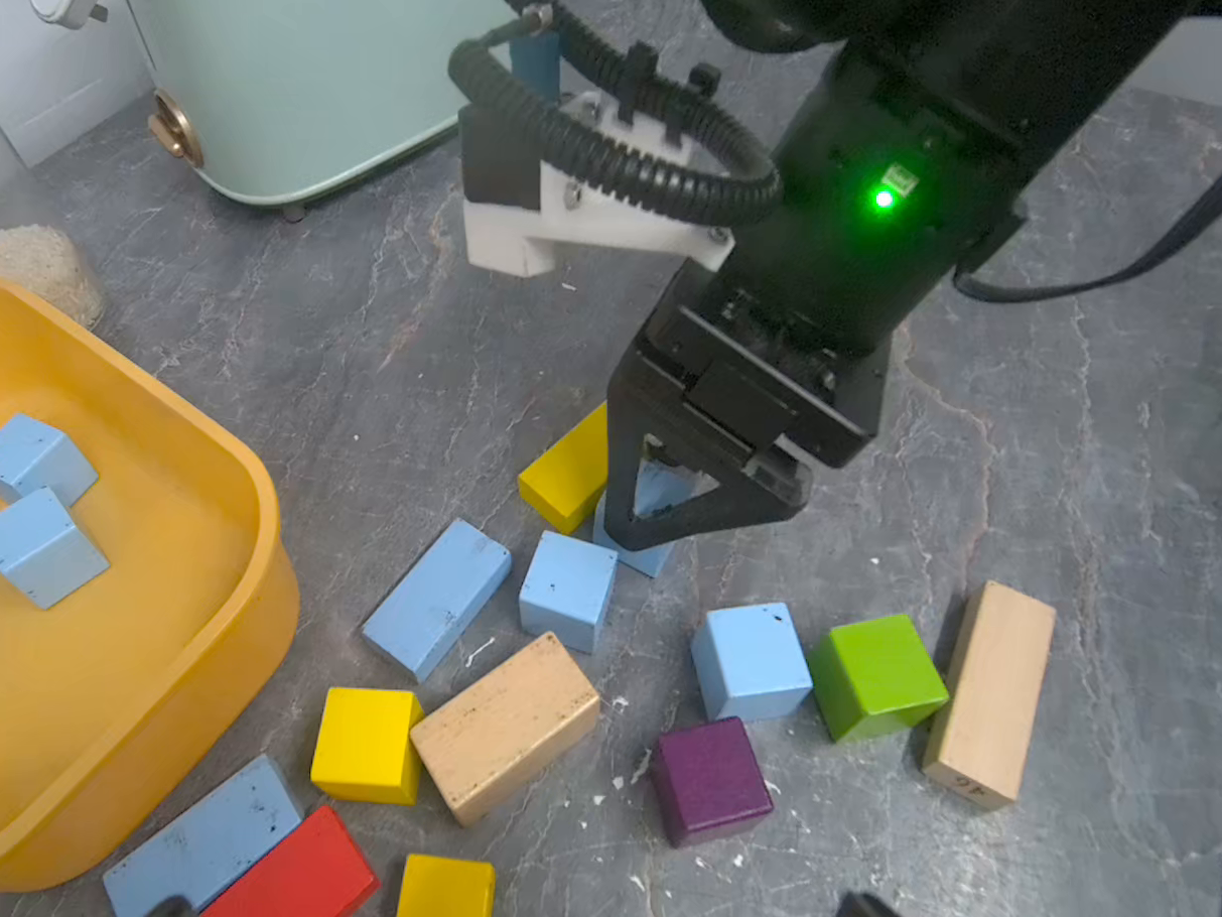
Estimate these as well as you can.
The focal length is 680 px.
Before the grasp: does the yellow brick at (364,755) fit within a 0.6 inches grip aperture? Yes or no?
no
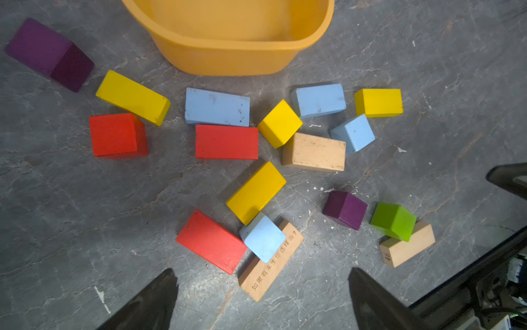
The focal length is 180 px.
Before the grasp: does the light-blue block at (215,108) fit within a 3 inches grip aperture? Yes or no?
yes
